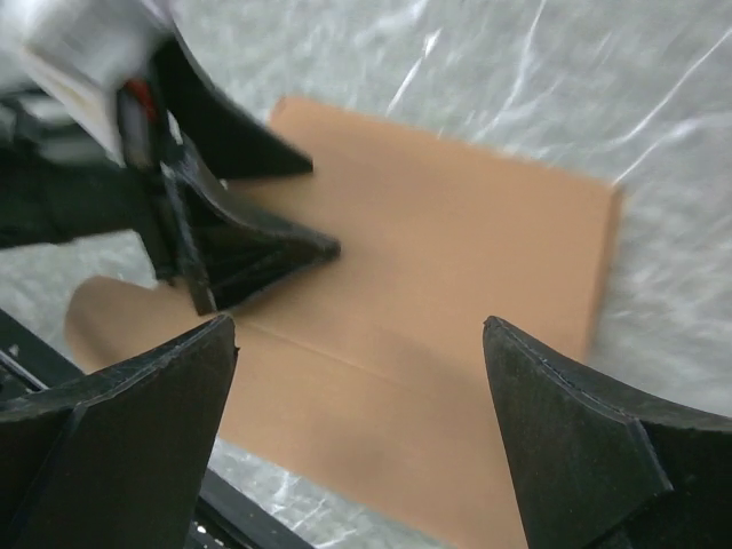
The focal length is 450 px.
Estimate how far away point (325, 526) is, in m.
0.318
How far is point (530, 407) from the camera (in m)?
0.104
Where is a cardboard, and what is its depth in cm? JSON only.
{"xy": [361, 394], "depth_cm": 27.4}
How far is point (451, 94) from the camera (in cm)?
40.5
